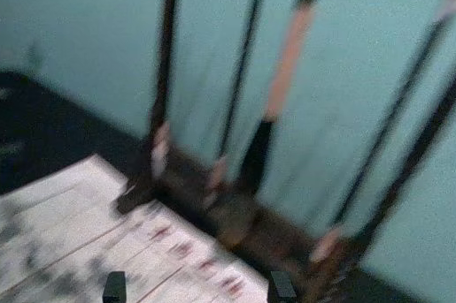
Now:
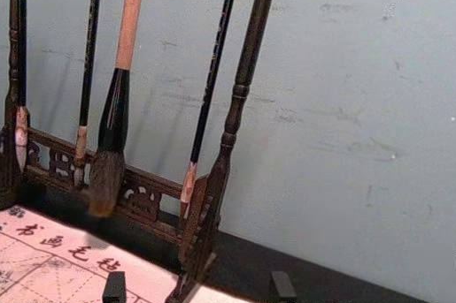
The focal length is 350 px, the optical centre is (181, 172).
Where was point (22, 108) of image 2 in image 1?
[162, 126]
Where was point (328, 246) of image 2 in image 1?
out of view
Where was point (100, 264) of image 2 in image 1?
[223, 283]
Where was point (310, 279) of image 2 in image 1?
out of view
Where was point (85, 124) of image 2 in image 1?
[224, 155]
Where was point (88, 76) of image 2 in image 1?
[232, 111]
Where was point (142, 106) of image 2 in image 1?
[281, 117]
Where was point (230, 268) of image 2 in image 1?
out of view
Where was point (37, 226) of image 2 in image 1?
[169, 229]
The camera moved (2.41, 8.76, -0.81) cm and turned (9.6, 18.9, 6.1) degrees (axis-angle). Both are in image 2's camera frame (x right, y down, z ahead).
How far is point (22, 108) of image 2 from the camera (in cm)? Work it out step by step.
In image 1: (162, 126)
Lens distortion: small
Corrected for the turn = (162, 126) rotated by (-9.6, -18.9, -6.1) degrees = (38, 193)
Parallax in y = 193 − 108 = 85 px
Pixels from centre = 193 − 172 = 21 px
Depth = (focal length × move down − pixels from centre × move ahead) ÷ parallax = (350 × 8.76 − 21 × (-0.81)) ÷ 85 = (3066 − (-17.01)) ÷ 85 = 3083.01 ÷ 85 = 36.3 cm
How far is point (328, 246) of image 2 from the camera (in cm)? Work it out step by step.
In image 1: out of view, so can't triangulate
Depth ≈ 41.7 cm
